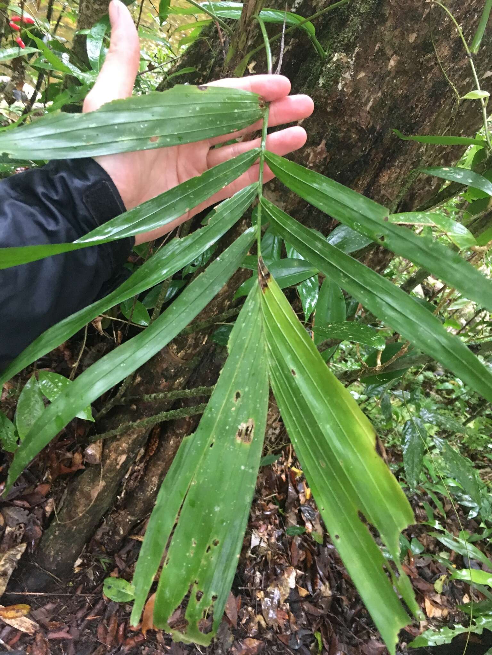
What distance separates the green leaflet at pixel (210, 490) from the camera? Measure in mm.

It's about 292 mm away.

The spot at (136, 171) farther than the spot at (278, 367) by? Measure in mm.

The spot at (136, 171) is farther by 155 mm.

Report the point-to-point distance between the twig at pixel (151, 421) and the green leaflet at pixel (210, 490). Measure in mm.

They're about 365 mm apart.

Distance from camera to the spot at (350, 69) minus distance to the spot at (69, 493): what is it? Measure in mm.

Close to -250 mm.

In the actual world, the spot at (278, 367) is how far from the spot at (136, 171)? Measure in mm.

approx 292 mm

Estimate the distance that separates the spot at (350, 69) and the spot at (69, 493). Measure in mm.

~763 mm

